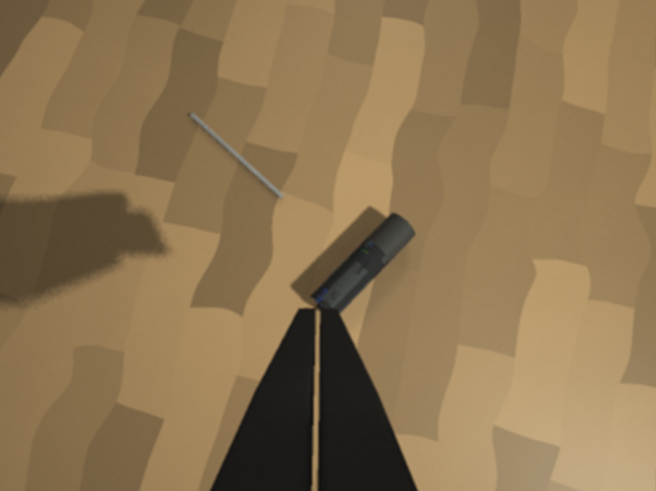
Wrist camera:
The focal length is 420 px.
Pixel (x=128, y=343) lies at a distance from the battery at (x=364, y=263) of about 13.4 cm.
The battery at (x=364, y=263) appears at a camera distance of 22.1 cm.
In this image, the depth of pixel (x=628, y=243) is roughly 24.7 cm.
Depth comparison of pixel (x=12, y=399) and pixel (x=627, y=51): the farther is pixel (x=627, y=51).
Ranking pixel (x=313, y=32) and pixel (x=441, y=367) by depth, the farther comes out as pixel (x=313, y=32).
Pixel (x=270, y=76) sits deeper in the scene than pixel (x=128, y=343), by 3.4 cm.
Straight-line distance, pixel (x=313, y=32) to pixel (x=12, y=399): 27.0 cm.
The Euclidean distance from pixel (x=628, y=243) to pixel (x=627, y=51) measures 12.6 cm.
